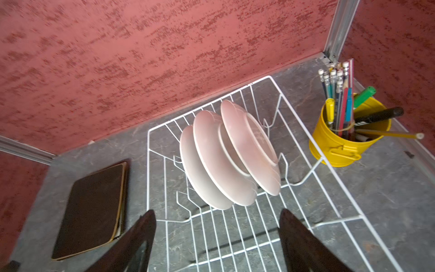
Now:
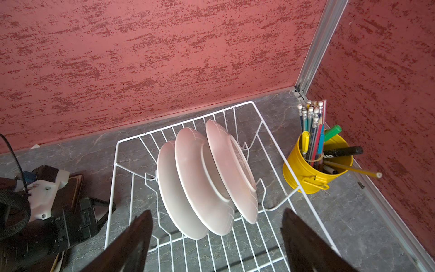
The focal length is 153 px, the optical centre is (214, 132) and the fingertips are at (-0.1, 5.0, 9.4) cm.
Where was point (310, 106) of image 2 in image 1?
[332, 69]
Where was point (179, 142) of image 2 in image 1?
[197, 124]
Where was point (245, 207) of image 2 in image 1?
[264, 180]
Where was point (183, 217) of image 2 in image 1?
[209, 192]
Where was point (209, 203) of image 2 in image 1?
[233, 180]
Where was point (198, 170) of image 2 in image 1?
[218, 150]
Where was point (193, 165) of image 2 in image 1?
[213, 145]
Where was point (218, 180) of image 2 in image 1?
[236, 157]
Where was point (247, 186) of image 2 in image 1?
[266, 161]
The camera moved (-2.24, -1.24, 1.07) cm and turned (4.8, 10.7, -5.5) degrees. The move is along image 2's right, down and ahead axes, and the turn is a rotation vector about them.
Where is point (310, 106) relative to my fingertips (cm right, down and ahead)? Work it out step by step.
Match in image 1: (332, 69)
Lens distortion: small
With the camera's turn undone = (332, 69) rotated by (-4.8, -10.7, 5.5) degrees = (294, 98)
Parallax in x = 294 - 310 = -16 px
Pixels from centre = 294 - 214 = 80 px
Depth = (focal length * move right - pixels from centre * move ahead) / parallax = (153 * (-2.24) - 80 * 1.07) / (-16) = (-342.72 - 85.6) / (-16) = -428.32 / (-16) = 26.8 cm
Right of the camera ~ 16.7 cm
Down from the camera ~ -4.2 cm
Offset = (right, down, depth) - fingertips = (16.7, -4.2, 26.8) - (-0.1, 5.0, 9.4) = (16.8, -9.2, 17.4) cm
Between the fingers? no
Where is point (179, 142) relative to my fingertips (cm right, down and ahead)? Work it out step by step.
Match in image 1: (197, 124)
Lens distortion: small
With the camera's turn undone = (197, 124) rotated by (-4.8, -10.7, 5.5) degrees = (167, 134)
Parallax in x = 167 - 179 = -12 px
Pixels from centre = 167 - 214 = -47 px
Depth = (focal length * move right - pixels from centre * move ahead) / parallax = (153 * (-2.24) - (-47) * 1.07) / (-12) = (-342.72 - (-50.29)) / (-12) = -292.43 / (-12) = 24.4 cm
Right of the camera ~ -5.7 cm
Down from the camera ~ 1.5 cm
Offset = (right, down, depth) - fingertips = (-5.7, 1.5, 24.4) - (-0.1, 5.0, 9.4) = (-5.6, -3.5, 15.0) cm
Between the fingers? no
